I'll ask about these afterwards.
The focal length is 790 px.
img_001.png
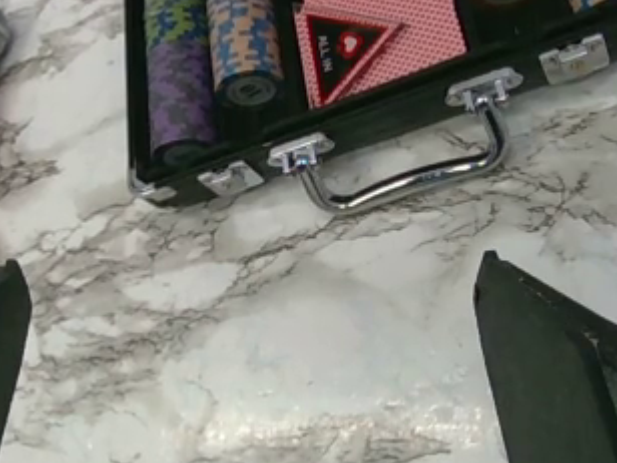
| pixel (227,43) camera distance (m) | 0.42 |
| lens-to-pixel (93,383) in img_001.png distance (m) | 0.45 |
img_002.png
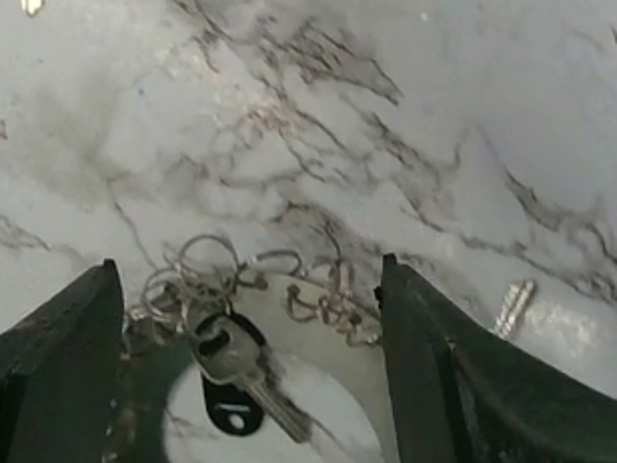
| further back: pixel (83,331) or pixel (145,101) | pixel (145,101) |
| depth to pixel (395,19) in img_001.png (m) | 0.40 |
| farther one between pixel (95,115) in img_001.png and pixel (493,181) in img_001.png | pixel (95,115) in img_001.png |
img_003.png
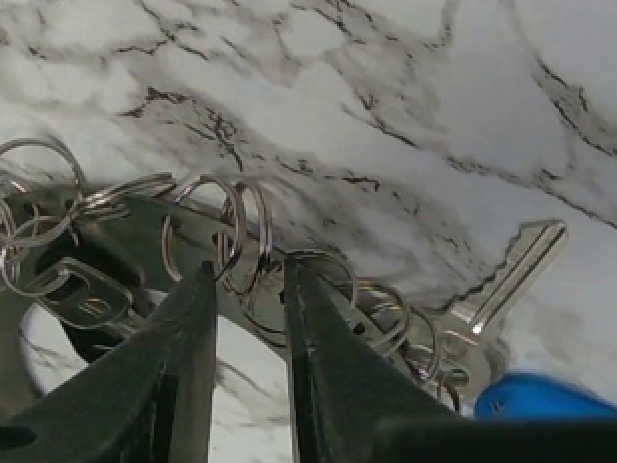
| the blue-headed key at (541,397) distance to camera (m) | 0.17 |
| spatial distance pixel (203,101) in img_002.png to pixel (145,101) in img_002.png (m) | 0.02 |
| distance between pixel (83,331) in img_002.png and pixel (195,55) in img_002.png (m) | 0.16 |
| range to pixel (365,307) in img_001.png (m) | 0.39 |
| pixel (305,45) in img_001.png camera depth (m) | 0.43 |
